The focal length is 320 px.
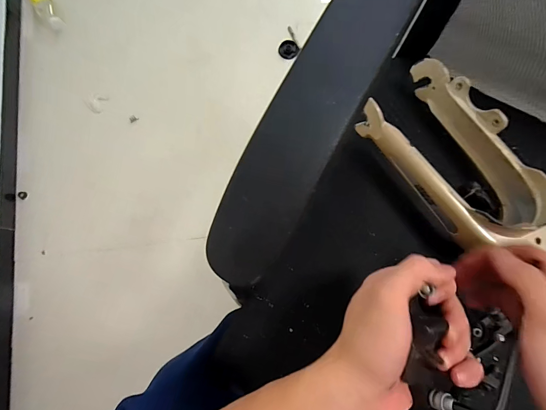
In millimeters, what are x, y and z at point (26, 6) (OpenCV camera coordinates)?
(-703, -566, 927)

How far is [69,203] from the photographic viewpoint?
0.865 metres

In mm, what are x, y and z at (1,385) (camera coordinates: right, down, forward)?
(-607, 404, 703)

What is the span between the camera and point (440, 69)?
0.342m

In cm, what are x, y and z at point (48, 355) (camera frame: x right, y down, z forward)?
(-57.7, 38.8, 81.2)

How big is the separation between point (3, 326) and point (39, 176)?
14.85 inches

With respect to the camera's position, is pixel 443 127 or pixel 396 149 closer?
pixel 396 149

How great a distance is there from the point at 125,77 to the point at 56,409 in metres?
0.862

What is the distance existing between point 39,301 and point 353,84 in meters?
0.961

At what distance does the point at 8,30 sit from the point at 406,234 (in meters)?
1.118

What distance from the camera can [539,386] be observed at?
0.641ft

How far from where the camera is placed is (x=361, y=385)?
0.200m

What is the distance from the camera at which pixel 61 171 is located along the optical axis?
84.3 cm

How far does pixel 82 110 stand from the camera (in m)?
0.860

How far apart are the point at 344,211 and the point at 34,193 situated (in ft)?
2.846

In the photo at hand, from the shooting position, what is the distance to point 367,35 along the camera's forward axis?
0.563ft

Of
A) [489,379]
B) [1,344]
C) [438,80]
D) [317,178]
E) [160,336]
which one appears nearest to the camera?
[317,178]

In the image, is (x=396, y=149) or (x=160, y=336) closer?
(x=396, y=149)

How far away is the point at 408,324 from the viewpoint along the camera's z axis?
0.667 ft

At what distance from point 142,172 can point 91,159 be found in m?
0.132

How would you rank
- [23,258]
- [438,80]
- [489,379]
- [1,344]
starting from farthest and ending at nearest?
[23,258] → [1,344] → [438,80] → [489,379]

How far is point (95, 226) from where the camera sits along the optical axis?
0.889 m
